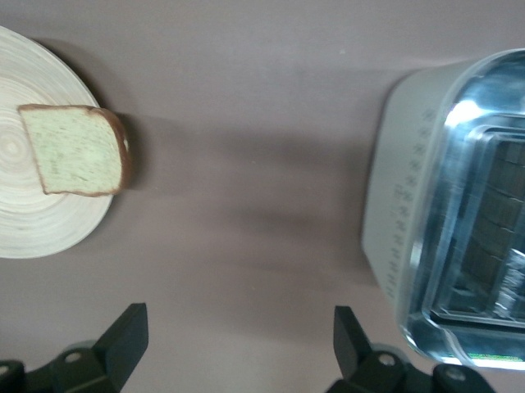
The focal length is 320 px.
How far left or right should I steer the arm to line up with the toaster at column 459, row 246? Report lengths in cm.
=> Close to 15.8 centimetres to the right.
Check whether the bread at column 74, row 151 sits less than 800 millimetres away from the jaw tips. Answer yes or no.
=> Yes
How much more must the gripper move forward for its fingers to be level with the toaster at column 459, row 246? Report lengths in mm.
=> Looks like 74 millimetres.
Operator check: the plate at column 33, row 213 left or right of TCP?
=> Left, no doubt.
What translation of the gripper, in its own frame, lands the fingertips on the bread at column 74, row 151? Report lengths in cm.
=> It's 23.0 centimetres to the left, 9.0 centimetres up and 25.3 centimetres forward.
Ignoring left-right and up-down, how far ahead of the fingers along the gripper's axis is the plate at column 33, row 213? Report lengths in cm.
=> About 28.8 centimetres.
